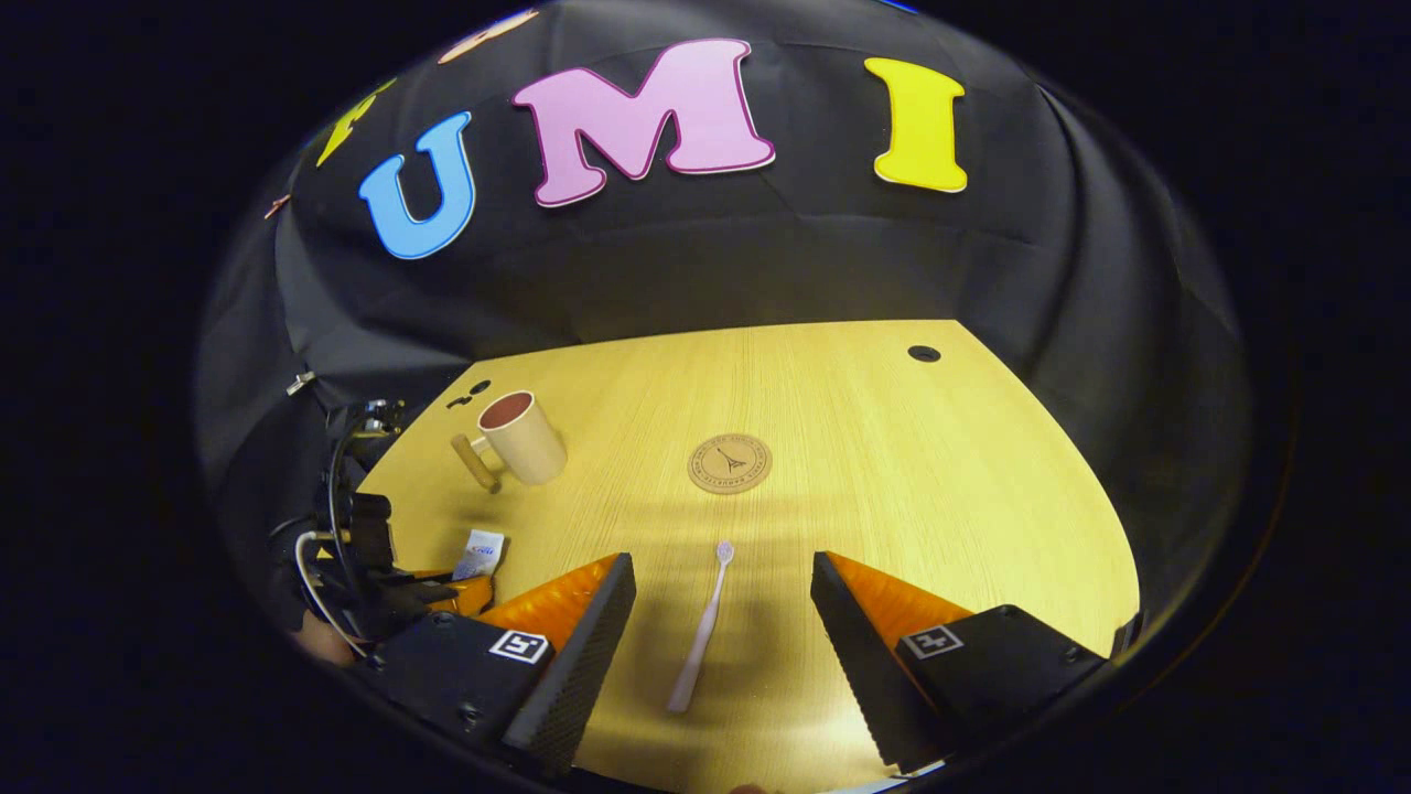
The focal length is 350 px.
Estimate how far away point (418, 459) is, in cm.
47.2
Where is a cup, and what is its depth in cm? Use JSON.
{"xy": [524, 438], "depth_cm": 35.9}
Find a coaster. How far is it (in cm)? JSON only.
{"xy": [728, 463], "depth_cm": 37.5}
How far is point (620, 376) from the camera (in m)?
0.568
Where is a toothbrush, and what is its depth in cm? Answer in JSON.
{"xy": [701, 629], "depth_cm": 22.3}
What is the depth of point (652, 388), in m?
0.524
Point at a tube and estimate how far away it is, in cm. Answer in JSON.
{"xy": [481, 553], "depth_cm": 29.6}
